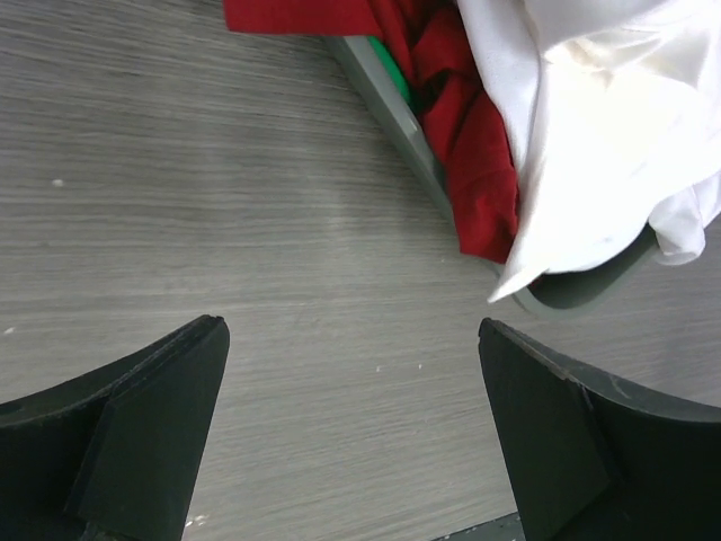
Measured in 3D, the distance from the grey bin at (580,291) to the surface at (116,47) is 11.2 inches.
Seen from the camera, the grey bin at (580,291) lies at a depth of 11.1 inches.
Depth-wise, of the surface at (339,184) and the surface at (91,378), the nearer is the surface at (91,378).
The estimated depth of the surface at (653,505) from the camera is 2.6 inches.
